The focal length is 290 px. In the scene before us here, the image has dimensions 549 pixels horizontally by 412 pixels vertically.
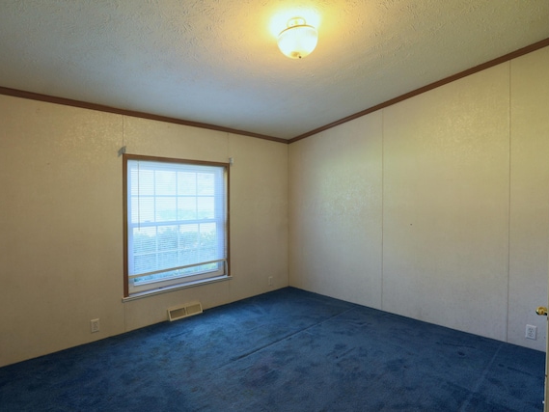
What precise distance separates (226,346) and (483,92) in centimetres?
372

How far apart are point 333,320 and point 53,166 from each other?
3431mm

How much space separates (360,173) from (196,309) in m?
2.87

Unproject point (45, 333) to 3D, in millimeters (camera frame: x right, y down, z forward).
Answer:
(-2172, 1213, 2826)

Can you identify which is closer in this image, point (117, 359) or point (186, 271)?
point (117, 359)

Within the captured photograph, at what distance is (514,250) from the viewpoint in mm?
2762

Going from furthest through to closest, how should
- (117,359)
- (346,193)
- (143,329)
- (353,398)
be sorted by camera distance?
1. (346,193)
2. (143,329)
3. (117,359)
4. (353,398)

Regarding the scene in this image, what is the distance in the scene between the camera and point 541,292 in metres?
2.60

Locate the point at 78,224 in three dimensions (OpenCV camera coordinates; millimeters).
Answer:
(-1984, 187, 3004)

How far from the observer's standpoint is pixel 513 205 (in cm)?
276

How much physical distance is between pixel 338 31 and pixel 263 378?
111 inches

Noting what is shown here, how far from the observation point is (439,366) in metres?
2.47

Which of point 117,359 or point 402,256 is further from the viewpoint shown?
point 402,256

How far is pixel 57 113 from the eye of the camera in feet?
9.47

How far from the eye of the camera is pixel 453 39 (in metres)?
2.42

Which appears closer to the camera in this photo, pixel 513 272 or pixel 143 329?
pixel 513 272

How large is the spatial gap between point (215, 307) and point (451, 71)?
4.03m

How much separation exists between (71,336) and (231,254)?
1983 millimetres

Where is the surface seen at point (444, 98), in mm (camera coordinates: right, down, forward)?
(1928, -1214, 3220)

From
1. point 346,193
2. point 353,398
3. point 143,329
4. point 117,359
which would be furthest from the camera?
point 346,193

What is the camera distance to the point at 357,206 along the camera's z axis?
405 centimetres

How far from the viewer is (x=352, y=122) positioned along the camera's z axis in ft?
13.4

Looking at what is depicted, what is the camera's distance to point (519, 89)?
2.72 meters
